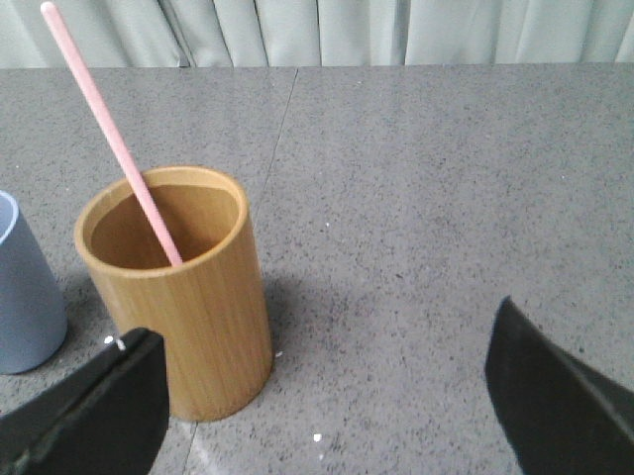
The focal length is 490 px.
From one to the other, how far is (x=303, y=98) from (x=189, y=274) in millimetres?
411

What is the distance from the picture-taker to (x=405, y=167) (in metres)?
0.472

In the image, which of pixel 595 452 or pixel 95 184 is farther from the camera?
pixel 95 184

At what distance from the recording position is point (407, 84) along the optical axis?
0.594 metres

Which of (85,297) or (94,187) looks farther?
(94,187)

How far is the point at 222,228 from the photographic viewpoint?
10.94 inches

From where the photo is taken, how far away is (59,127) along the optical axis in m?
0.564

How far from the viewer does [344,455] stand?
27.6 cm

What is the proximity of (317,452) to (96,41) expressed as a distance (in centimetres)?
60.9

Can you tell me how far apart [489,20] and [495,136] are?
7.28 inches

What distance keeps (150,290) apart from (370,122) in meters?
0.377

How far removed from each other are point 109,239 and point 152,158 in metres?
0.273

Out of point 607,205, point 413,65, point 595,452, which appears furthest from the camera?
point 413,65

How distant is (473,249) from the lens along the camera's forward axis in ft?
1.270

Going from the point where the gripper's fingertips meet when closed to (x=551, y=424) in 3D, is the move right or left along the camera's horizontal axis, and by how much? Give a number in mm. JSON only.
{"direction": "right", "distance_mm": 39}

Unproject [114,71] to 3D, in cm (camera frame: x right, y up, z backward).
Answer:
(-27.0, 20.9, -66.5)

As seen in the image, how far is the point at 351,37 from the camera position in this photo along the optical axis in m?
0.620

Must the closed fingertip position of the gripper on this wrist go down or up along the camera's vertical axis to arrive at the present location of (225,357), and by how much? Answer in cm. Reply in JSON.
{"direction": "down", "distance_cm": 3.8}

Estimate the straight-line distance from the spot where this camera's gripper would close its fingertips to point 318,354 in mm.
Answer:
215

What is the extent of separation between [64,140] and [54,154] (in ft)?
0.094

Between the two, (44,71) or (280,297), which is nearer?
(280,297)

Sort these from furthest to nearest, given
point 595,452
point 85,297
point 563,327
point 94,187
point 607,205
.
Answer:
1. point 94,187
2. point 607,205
3. point 85,297
4. point 563,327
5. point 595,452

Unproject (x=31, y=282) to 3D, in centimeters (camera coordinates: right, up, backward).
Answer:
(-17.0, -3.4, -29.5)

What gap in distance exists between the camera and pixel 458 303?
0.349 meters

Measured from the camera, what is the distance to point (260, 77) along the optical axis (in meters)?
0.628

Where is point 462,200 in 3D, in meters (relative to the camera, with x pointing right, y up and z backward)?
(0.131, 0.023, -0.431)

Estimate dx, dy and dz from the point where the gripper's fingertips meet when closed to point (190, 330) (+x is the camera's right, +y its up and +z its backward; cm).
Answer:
(-6.2, -1.8, -11.9)
